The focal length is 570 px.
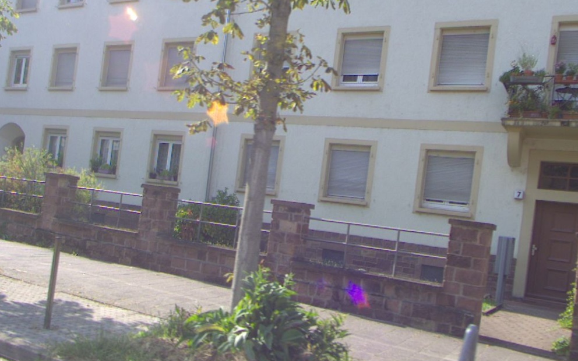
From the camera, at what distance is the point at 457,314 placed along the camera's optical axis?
8.08 m

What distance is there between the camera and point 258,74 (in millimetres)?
5282

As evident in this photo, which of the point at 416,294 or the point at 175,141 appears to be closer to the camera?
the point at 416,294

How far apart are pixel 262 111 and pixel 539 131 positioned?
9993 millimetres

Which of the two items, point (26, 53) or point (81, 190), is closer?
point (81, 190)

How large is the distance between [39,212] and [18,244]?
2030mm

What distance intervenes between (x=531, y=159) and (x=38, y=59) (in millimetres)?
18075

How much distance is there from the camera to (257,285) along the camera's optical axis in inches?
195

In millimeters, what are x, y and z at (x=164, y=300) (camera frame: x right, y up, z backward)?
(-1748, -1627, -7900)

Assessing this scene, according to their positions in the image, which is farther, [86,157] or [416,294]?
[86,157]

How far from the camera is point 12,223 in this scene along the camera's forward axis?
1293 cm

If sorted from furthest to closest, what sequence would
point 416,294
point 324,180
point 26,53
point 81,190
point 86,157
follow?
point 26,53 → point 86,157 → point 324,180 → point 81,190 → point 416,294

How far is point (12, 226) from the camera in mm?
12810

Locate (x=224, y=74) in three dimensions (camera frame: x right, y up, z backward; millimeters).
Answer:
(-652, 1006, -5729)

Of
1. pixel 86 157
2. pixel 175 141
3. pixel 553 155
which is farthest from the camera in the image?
pixel 86 157

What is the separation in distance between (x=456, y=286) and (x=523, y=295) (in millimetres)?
6050

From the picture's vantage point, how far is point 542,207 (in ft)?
44.6

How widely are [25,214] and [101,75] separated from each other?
9.00 meters

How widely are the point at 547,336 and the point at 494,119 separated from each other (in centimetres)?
642

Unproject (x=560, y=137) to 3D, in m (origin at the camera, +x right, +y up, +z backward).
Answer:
(6.12, 0.92, -13.37)

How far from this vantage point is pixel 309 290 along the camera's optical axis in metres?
9.18

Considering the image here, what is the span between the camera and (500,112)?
46.2 feet

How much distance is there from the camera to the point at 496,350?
7.36 m
